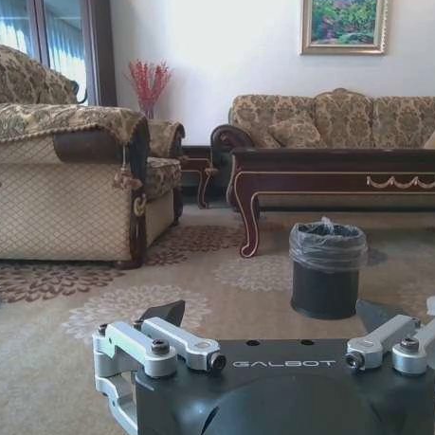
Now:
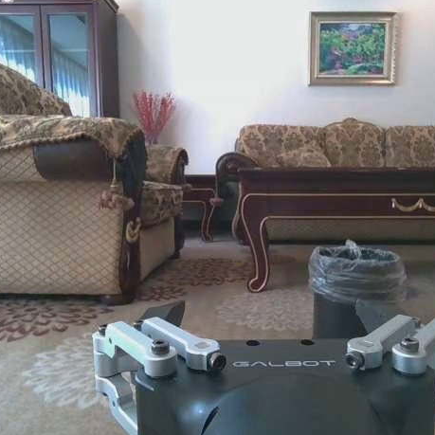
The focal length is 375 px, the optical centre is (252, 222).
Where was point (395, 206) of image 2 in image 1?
[370, 183]
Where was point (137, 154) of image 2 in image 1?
[142, 138]
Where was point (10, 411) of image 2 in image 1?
[61, 351]
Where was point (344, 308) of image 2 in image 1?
[316, 274]
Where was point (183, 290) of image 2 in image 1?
[183, 256]
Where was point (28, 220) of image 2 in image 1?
[48, 196]
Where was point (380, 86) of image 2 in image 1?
[370, 56]
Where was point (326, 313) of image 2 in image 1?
[302, 277]
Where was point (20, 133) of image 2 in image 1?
[41, 123]
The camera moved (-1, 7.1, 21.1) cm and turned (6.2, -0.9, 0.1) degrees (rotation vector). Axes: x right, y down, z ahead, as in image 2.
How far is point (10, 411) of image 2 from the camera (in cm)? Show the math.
Match in image 1: (61, 351)
Lens distortion: small
Corrected for the turn = (61, 351) rotated by (-6.2, 0.9, -0.1) degrees = (60, 397)
Disparity in x = 60 − 10 = 50 px
Pixels from centre = 60 − 252 = -192 px
Depth = (focal length × move right − pixels from centre × move ahead) ÷ disparity = (375 × (-1) − (-192) × 21.1) ÷ 50 = (-375 − (-4051.2)) ÷ 50 = 3676.2 ÷ 50 = 73.5 cm
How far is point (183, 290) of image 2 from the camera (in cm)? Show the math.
Match in image 1: (183, 256)
Lens distortion: small
Corrected for the turn = (183, 256) rotated by (-6.2, 0.9, -0.1) degrees = (188, 297)
Disparity in y = 297 − 290 = 7 px, too small to triangulate
Estimated depth ≈ 158.1 cm
